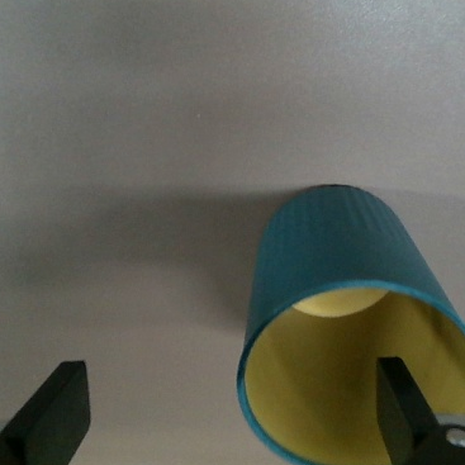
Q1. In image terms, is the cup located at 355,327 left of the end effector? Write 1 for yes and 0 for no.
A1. 0

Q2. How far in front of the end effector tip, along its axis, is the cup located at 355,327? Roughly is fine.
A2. That'd be 0.08 m.

